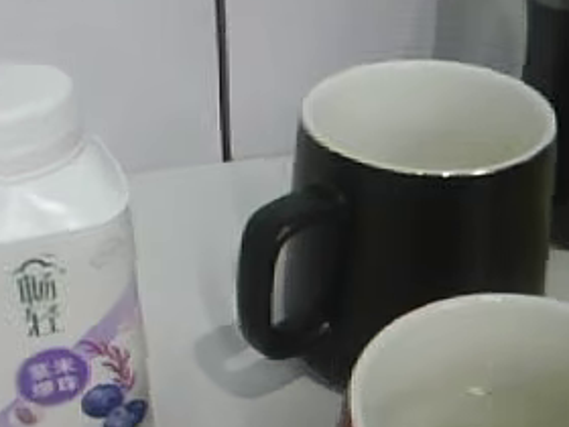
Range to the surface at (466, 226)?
29.2cm.
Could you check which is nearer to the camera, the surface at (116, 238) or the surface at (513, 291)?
The surface at (116, 238).
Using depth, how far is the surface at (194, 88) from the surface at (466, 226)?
19.1cm.
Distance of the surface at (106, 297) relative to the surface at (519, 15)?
28.5cm.
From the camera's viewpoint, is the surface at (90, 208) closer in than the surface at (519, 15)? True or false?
True.
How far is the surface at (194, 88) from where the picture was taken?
44.7cm.
